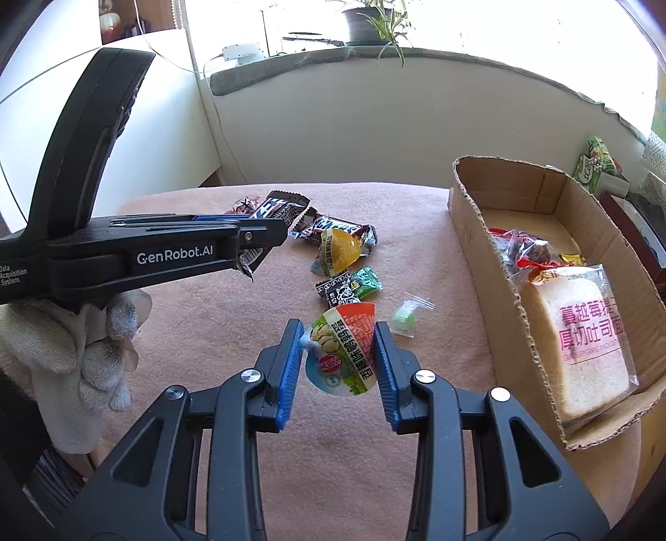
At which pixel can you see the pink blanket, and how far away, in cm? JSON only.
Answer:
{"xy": [233, 333], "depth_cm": 18.3}

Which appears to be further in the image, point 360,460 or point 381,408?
point 381,408

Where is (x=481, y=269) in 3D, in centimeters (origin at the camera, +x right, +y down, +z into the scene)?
(10.4, 0.5, 16.2)

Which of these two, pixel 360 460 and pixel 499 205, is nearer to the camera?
pixel 360 460

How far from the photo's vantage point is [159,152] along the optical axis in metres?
0.51

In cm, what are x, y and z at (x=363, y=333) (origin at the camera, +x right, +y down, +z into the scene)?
(1.2, 3.0, 10.5)

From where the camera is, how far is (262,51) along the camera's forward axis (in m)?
0.57

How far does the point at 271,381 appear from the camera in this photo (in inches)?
2.90

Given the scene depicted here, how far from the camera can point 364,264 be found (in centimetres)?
21.6

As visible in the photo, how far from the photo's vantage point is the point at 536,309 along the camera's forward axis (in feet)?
0.42

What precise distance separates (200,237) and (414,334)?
13.6cm

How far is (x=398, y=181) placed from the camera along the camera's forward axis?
2.298 ft

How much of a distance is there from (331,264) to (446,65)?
1.939 feet

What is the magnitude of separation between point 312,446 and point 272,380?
8.2 centimetres

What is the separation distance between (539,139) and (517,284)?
664mm

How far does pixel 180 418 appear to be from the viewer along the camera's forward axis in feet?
0.17

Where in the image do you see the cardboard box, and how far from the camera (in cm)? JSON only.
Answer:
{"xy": [475, 233], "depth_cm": 16.5}

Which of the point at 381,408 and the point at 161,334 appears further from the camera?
the point at 161,334

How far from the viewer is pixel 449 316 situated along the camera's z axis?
0.17m

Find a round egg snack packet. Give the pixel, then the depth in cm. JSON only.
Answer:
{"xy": [344, 354], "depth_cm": 10.0}
